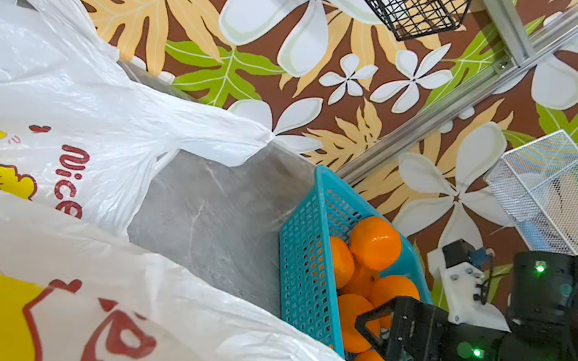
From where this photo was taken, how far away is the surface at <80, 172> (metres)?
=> 0.345 m
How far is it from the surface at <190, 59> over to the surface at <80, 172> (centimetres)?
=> 31.3 cm
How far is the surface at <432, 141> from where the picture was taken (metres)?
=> 0.864 m
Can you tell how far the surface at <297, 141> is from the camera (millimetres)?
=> 825 mm
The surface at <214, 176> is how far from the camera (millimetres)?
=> 569 mm
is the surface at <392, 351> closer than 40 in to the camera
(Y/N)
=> Y
